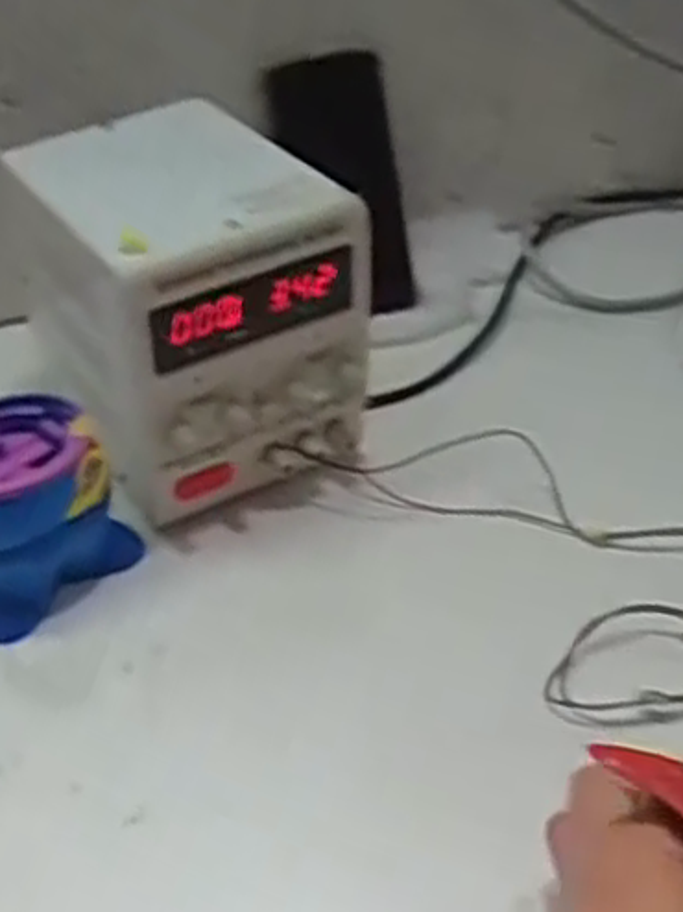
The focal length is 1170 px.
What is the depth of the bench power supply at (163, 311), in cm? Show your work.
Opposite edges: (155, 108), (262, 486)
True size ≈ 21.2 cm
Size in the image = sqrt((262 - 155)^2 + (486 - 108)^2) = 393 px
Distance = focal length * true size / size in the image = 1170 * 21.2 / 393 = 63.1 cm
